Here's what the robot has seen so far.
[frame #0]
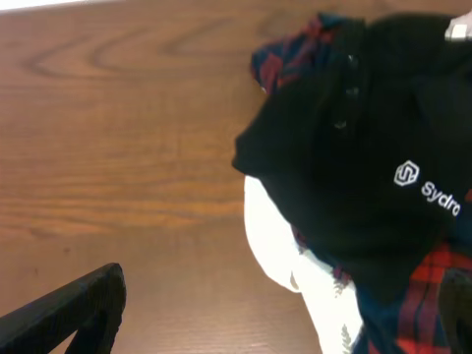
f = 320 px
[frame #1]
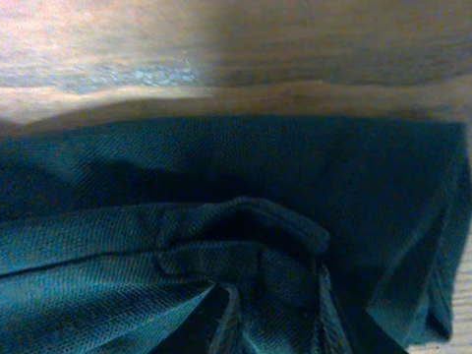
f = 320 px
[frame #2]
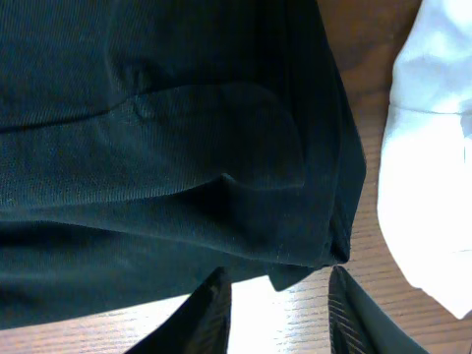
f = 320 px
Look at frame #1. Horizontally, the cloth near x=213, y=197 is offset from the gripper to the left.
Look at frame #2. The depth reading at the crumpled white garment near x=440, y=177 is 6 inches.
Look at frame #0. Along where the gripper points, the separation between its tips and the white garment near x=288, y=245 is 8 inches.
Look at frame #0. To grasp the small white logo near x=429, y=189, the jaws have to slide right.
